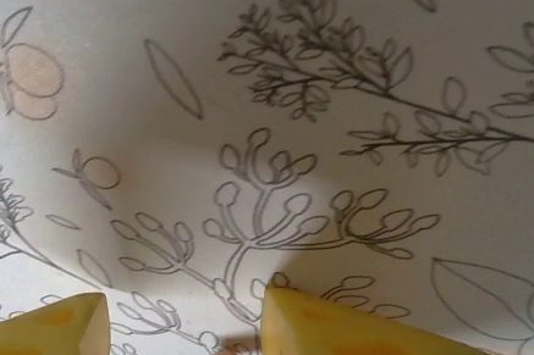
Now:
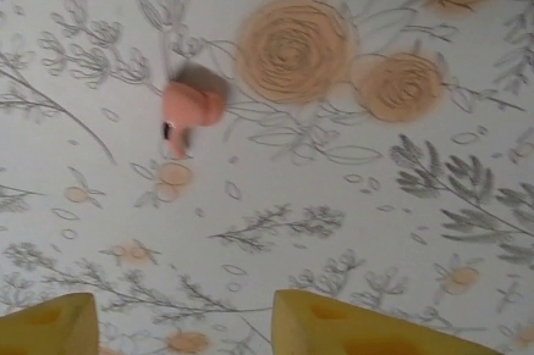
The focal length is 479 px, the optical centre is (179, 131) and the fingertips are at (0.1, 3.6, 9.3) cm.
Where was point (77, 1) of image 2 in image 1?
[124, 347]
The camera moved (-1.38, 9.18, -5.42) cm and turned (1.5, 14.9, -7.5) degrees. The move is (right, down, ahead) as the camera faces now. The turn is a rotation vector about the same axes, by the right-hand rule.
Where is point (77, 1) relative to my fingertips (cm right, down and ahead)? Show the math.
Match in image 1: (124, 347)
Lens distortion: small
With the camera's turn undone = (124, 347) rotated by (-1.5, -14.9, 7.5) degrees = (-43, 361)
Disparity in y = 361 − 1 = 360 px
Pixels from centre = 361 − 131 = 230 px
Depth = (focal length × move down − pixels from centre × move ahead) ÷ disparity = (479 × 9.18 − 230 × (-5.42)) ÷ 360 = (4397.22 − (-1246.6)) ÷ 360 = 5643.82 ÷ 360 = 15.7 cm
Right of the camera = (x − centre x) × depth ÷ focal length = (77 − 179) × 15.7 ÷ 479 = -3.3 cm
Down from the camera = (y − centre y) × depth ÷ focal length = (1 − 131) × 15.7 ÷ 479 = -4.3 cm
From the fingertips = (right, down, depth) − fingertips = (-3.3, -4.3, 15.7) − (0.1, 3.6, 9.3) = (-3.4, -7.9, 6.4) cm
Would the fingertips close on that exact spot? no
